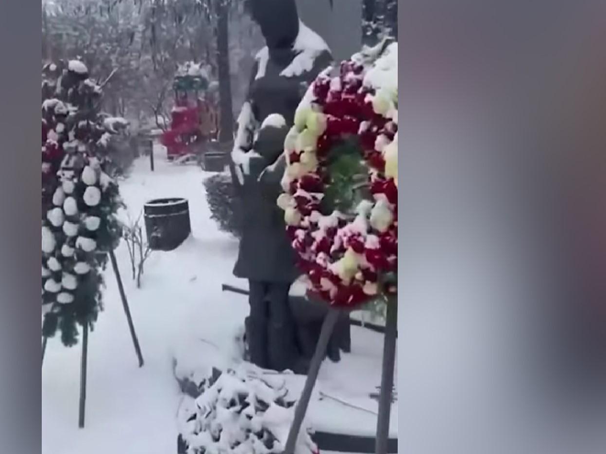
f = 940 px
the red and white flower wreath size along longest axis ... 1.00 metres
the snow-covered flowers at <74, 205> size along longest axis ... 1.19 metres
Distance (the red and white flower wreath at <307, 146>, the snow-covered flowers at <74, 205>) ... 1.01 metres
